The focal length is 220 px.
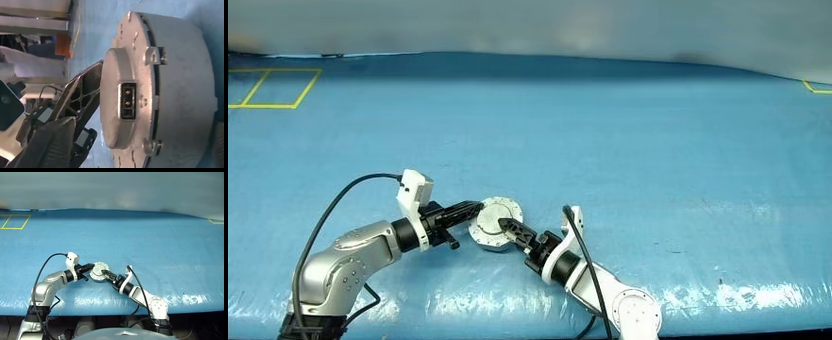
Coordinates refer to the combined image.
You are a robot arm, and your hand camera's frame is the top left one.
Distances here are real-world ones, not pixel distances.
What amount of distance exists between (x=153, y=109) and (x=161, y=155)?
0.067 feet

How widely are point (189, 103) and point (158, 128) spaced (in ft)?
0.051

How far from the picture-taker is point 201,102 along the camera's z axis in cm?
8.5

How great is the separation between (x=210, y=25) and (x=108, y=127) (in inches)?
2.86

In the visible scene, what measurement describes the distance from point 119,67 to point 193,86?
1.29 inches

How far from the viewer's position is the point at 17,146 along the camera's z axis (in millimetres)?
173

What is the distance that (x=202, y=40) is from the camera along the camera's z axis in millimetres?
96

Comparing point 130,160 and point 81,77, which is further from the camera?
point 81,77

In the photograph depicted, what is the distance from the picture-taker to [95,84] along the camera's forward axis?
15.1cm

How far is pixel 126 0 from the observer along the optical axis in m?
0.247

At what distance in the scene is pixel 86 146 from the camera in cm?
17.4

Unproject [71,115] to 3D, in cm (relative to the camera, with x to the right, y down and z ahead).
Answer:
(-3.0, 2.3, 15.6)

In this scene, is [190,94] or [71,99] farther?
[71,99]

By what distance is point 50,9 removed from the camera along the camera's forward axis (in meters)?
0.953

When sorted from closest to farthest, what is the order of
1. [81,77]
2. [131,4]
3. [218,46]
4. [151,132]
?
[151,132]
[218,46]
[81,77]
[131,4]

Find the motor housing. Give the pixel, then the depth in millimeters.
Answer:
(183, 113), 84 millimeters

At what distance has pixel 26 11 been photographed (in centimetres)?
94.8

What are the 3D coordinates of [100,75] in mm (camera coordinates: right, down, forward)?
(-8, -6, 149)
